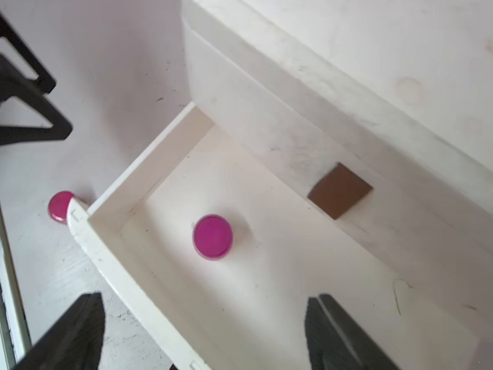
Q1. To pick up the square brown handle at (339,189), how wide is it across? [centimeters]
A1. 2.4cm

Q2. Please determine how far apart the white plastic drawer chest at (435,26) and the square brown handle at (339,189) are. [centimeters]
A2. 9.7cm

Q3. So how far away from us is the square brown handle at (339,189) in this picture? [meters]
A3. 0.164m

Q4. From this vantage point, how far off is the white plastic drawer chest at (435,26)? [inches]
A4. 6.1in

